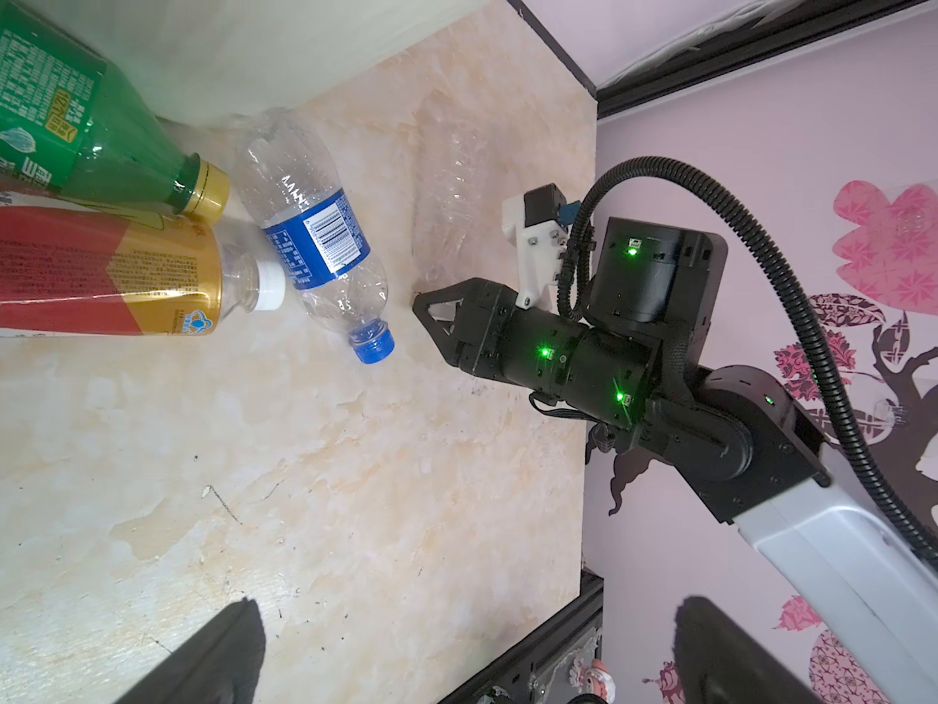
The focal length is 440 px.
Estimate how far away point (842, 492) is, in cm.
21.7
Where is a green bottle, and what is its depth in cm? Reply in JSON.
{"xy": [25, 116], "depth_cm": 17.1}
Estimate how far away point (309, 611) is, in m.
0.33
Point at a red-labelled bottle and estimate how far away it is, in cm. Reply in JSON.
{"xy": [87, 273], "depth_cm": 18.6}
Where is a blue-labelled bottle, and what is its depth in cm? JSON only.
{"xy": [318, 238], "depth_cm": 27.1}
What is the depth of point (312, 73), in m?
0.21
